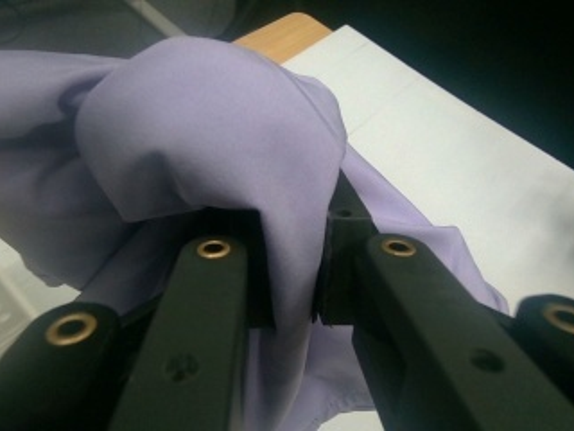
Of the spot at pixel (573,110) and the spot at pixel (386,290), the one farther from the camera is the spot at pixel (573,110).
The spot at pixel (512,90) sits 64.2 cm from the camera.
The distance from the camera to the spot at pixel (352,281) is 8.6 cm.
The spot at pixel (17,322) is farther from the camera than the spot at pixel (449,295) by 23.7 cm.
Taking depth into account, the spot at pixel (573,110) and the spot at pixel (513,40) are 13.8 cm apart.
